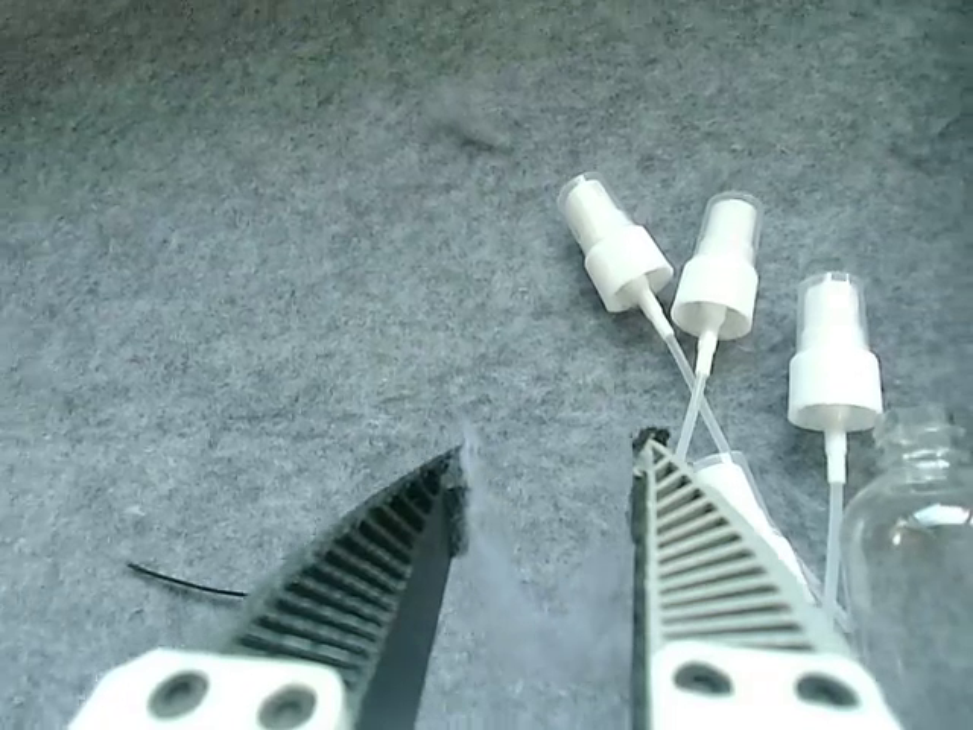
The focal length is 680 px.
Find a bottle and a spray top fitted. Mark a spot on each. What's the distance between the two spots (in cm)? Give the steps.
Bottle: pixel (906, 533), depth ~ 17.9 cm
Spray top fitted: pixel (715, 303), depth ~ 19.5 cm
Offset across the image ~ 7.6 cm
Depth offset = 19.5 - 17.9 = 1.6 cm
Straight-line distance = sqrt(offset across the image**2 + depth offset**2) = sqrt(7.6**2 + 1.6**2) = 7.8 cm
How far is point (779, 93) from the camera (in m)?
0.237
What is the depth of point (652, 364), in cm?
21.3
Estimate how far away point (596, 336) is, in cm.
22.0
